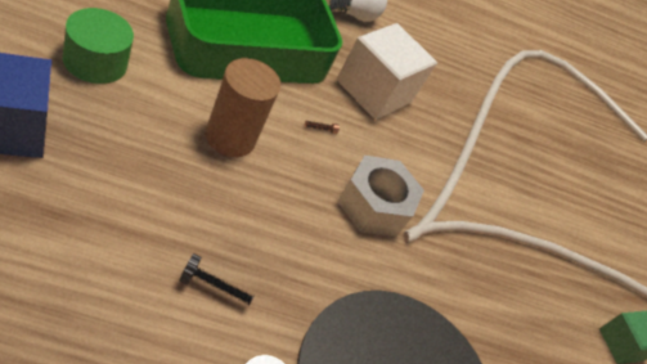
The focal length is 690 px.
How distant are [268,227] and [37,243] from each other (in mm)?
112

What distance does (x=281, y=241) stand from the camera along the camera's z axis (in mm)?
356

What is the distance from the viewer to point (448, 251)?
39.4 cm

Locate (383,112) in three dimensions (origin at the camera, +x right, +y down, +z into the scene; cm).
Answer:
(3.8, -4.4, 43.9)

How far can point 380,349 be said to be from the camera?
332 millimetres

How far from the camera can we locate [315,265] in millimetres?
354

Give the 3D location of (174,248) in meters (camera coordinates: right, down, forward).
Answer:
(-0.071, 0.032, 0.330)

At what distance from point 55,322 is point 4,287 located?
1.04 inches

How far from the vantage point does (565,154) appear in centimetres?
49.1

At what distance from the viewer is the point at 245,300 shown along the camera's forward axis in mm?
317

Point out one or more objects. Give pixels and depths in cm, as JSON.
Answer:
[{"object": "cylinder", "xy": [242, 107], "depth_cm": 35.0}, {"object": "block", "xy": [7, 103], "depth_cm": 30.5}, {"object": "bolt", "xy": [323, 126], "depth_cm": 41.3}, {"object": "nut", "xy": [386, 184], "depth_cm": 39.6}]

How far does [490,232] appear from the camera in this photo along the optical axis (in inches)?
16.12

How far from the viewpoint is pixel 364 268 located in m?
0.36

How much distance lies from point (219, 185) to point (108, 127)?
6.5 centimetres
